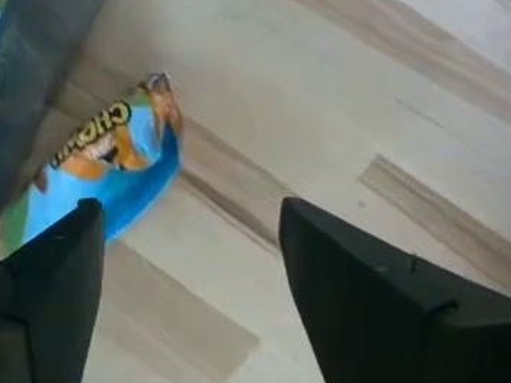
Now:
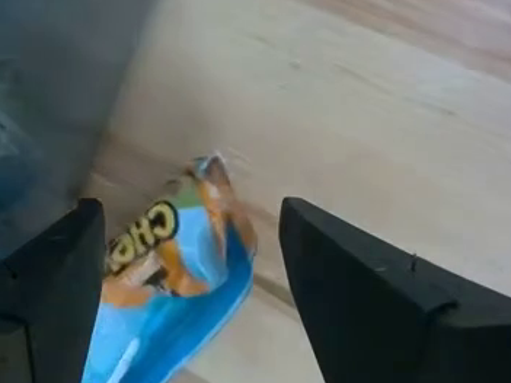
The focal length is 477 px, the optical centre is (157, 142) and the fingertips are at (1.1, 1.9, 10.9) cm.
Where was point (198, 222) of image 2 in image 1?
[145, 117]
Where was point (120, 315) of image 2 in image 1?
[77, 184]
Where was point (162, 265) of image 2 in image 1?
[115, 145]
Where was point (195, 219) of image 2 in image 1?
[143, 114]
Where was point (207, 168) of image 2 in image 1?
[156, 80]
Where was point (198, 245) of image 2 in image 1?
[143, 131]
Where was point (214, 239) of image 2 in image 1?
[155, 129]
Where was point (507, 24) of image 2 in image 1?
[369, 2]
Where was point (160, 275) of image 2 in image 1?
[113, 153]
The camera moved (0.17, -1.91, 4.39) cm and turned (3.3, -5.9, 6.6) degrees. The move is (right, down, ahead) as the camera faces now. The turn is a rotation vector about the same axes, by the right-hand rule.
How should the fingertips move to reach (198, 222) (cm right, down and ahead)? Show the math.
In image 1: (145, 117)
Lens distortion: small
Corrected for the turn = (145, 117) rotated by (-3.3, 5.9, -6.6) degrees = (193, 143)
Parallax in y = 143 - 222 = -79 px
Pixels from centre = 143 - 142 = 1 px
Depth = (focal length * move down - pixels from centre * move ahead) / parallax = (477 * (-1.91) - 1 * 4.39) / (-79) = (-911.07 - 4.39) / (-79) = -915.46 / (-79) = 11.6 cm
Right of the camera = (x - centre x) * depth / focal length = (198 - 157) * 11.6 / 477 = 1.0 cm
Down from the camera = (y - centre y) * depth / focal length = (222 - 142) * 11.6 / 477 = 1.9 cm
From the fingertips = (right, down, depth) - fingertips = (1.0, 1.9, 11.6) - (1.1, 1.9, 10.9) = (-0.1, 0.0, 0.7) cm
If I closed now, would that point be between the fingertips? maybe
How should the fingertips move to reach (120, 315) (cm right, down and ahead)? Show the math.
In image 1: (77, 184)
Lens distortion: small
Corrected for the turn = (77, 184) rotated by (-3.3, 5.9, -6.6) degrees = (133, 217)
Parallax in y = 217 - 315 = -98 px
Pixels from centre = 217 - 142 = 75 px
Depth = (focal length * move down - pixels from centre * move ahead) / parallax = (477 * (-1.91) - 75 * 4.39) / (-98) = (-911.07 - 329.25) / (-98) = -1240.32 / (-98) = 12.7 cm
Right of the camera = (x - centre x) * depth / focal length = (120 - 157) * 12.7 / 477 = -1.0 cm
Down from the camera = (y - centre y) * depth / focal length = (315 - 142) * 12.7 / 477 = 4.6 cm
From the fingertips = (right, down, depth) - fingertips = (-1.0, 4.6, 12.7) - (1.1, 1.9, 10.9) = (-2.1, 2.7, 1.8) cm
If I closed now, would that point be between the fingertips? no
